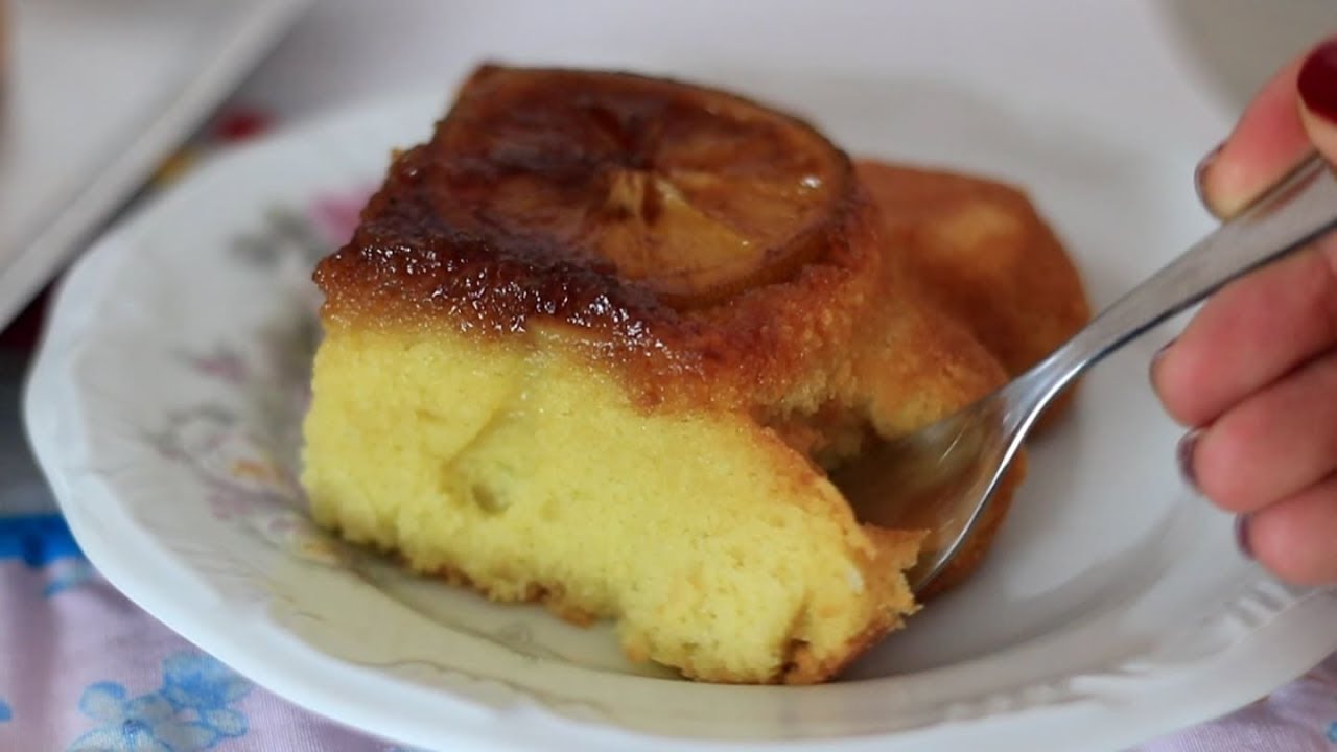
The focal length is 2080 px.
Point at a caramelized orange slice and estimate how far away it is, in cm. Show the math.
Position in the image: (642, 179)
Opposite edges: (438, 142), (835, 214)
Span in pixels = sqrt((835 - 438)**2 + (214 - 142)**2) = 403 px
True span ~ 5.5 cm
Depth = focal length * true span / span in pixels = 2080 * 5.5 / 403 = 28.4 cm
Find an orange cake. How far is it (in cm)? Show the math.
Position in the image: (634, 371)
Opposite edges: (361, 227), (977, 558)
Span in pixels = sqrt((977 - 361)**2 + (558 - 227)**2) = 699 px
True span ~ 9.1 cm
Depth = focal length * true span / span in pixels = 2080 * 9.1 / 699 = 27.1 cm
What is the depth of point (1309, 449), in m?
0.251
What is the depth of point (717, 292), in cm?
26.4
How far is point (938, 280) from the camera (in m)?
0.304
